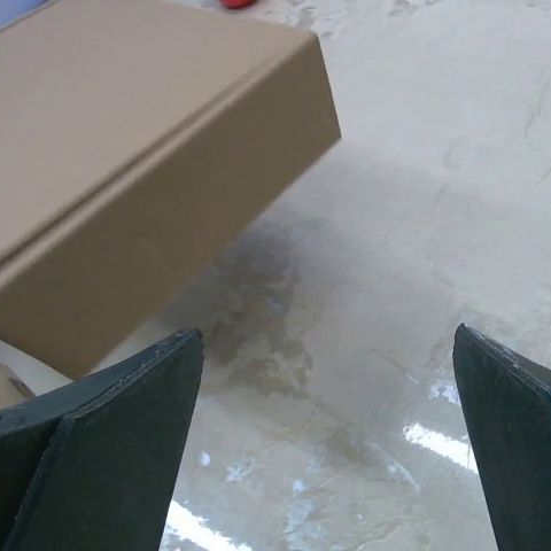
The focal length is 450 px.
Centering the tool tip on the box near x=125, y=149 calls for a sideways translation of 82 mm left.
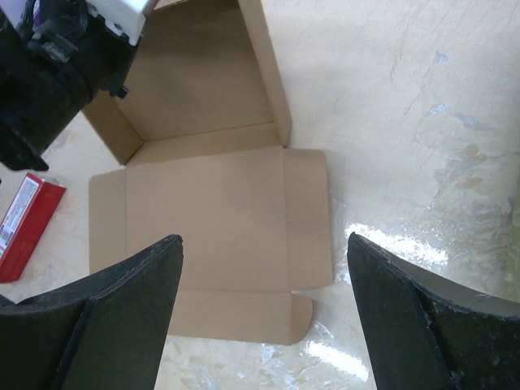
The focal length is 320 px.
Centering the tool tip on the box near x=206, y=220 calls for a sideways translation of 81 mm left.
